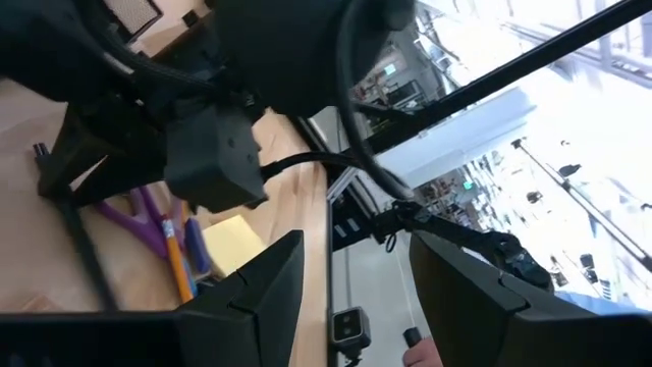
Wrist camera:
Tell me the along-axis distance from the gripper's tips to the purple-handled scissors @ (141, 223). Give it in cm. 14.5 cm.
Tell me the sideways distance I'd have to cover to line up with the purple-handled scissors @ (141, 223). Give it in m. 0.165 m to the left, approximately.
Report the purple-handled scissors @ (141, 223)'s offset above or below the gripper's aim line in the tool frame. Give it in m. It's 0.064 m down in the gripper's frame.
